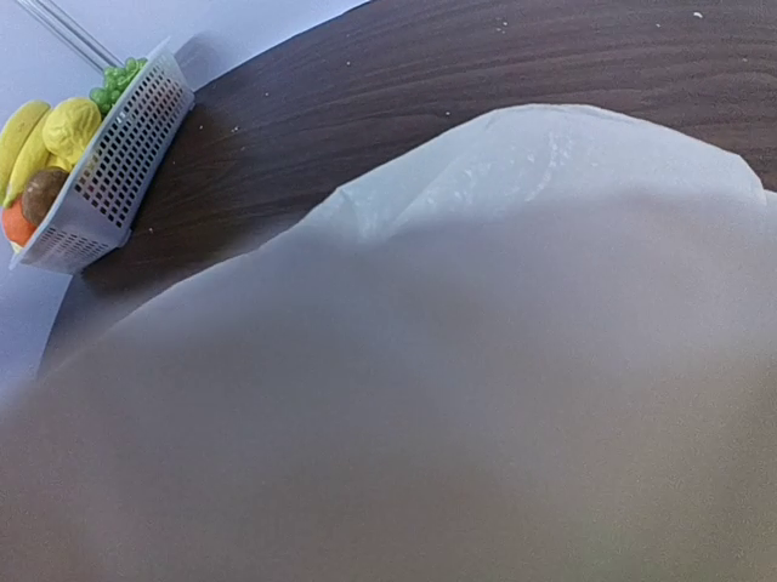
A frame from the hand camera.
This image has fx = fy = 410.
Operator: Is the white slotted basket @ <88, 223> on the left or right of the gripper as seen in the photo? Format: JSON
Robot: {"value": "left"}
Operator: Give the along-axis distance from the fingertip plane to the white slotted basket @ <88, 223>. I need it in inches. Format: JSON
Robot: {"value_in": 11.5}
